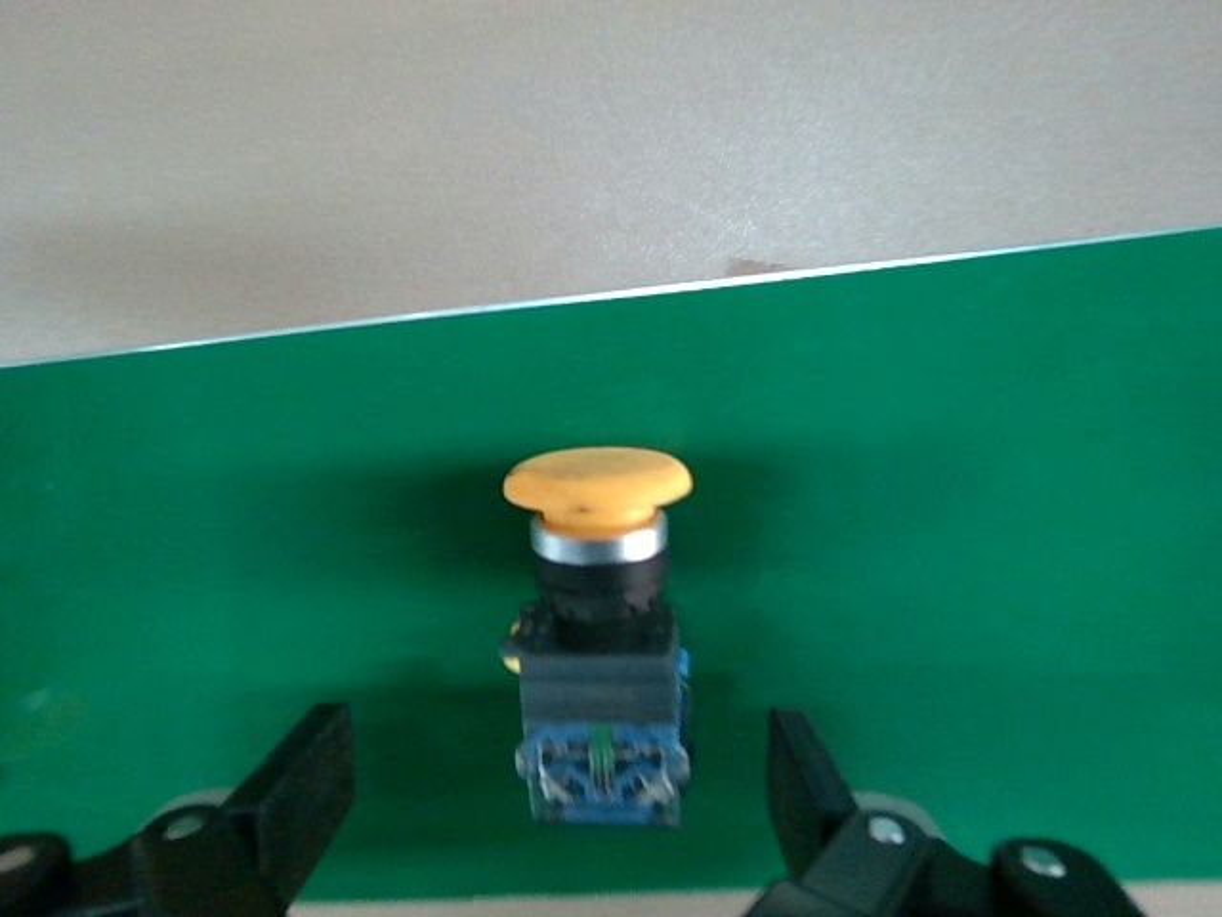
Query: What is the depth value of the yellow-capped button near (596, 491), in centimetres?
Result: That's 14.8 centimetres.
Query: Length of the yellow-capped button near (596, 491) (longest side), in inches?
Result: It measures roughly 1.5 inches.
